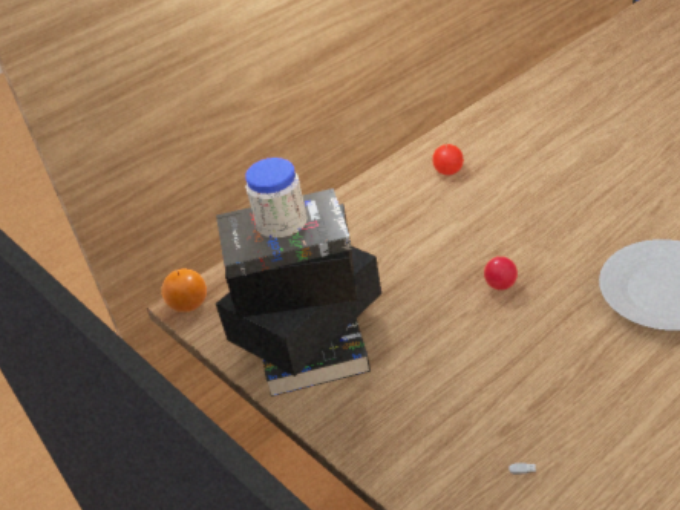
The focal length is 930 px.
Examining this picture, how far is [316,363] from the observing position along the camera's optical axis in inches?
56.62

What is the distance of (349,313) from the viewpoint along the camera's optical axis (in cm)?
148.1

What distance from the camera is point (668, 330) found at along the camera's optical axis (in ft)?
4.60

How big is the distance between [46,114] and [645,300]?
3.344 feet

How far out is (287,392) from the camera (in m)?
1.45

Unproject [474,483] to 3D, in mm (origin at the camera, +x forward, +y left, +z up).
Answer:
(1268, -185, -316)

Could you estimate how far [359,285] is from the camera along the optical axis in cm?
147.5

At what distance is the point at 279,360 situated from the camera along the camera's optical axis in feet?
4.67

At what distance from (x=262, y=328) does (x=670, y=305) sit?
65.0cm

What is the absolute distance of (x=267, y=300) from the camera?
1400mm

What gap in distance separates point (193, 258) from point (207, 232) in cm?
6.0

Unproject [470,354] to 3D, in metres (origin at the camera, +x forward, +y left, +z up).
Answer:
(1.452, -0.206, -0.157)

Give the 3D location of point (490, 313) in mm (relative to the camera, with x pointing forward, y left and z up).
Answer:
(1516, -248, -96)

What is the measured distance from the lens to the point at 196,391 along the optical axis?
2070 millimetres

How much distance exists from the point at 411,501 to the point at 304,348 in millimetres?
292

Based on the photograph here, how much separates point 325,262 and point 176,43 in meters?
0.56

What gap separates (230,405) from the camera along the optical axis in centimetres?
216.2
